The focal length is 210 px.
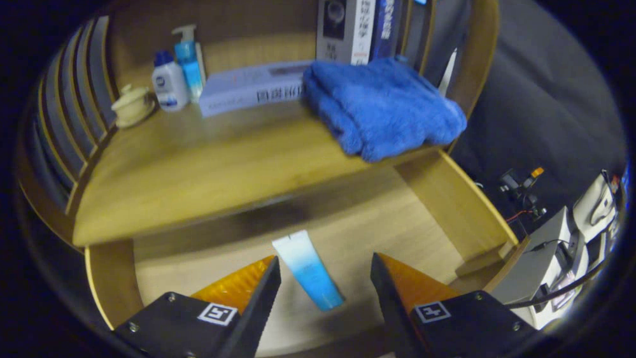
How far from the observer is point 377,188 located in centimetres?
32.7

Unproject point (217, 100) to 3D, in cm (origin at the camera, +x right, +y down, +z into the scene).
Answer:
(-14.5, -12.7, 25.4)

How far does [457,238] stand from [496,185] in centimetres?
81.2

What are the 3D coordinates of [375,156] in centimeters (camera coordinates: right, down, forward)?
(5.3, -2.4, 18.8)

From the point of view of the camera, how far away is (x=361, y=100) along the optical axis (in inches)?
7.15

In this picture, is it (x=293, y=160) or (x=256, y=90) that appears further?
(x=256, y=90)

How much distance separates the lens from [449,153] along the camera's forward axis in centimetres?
24.6

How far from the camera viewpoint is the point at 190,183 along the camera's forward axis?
17.2 centimetres

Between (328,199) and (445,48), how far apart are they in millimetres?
855

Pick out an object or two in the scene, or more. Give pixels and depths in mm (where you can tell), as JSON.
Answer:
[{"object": "small lidded cream pot", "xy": [132, 105]}, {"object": "pulled-open drawer", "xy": [400, 224], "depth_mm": 283}, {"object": "folded blue towel", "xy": [384, 106], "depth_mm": 178}, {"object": "tube", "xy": [309, 270], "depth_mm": 222}, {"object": "bench", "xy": [183, 173], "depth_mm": 182}, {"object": "flat box", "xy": [250, 89], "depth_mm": 262}]

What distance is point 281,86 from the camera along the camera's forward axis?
278 mm

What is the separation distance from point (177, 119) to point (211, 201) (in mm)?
213

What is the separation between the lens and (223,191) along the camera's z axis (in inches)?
6.61

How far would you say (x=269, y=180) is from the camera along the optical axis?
0.18 meters

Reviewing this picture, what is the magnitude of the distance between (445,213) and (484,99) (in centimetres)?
85.8

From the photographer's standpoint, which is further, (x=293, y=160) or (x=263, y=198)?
(x=293, y=160)

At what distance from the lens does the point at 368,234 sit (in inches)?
10.69

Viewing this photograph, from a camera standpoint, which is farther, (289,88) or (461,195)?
(289,88)
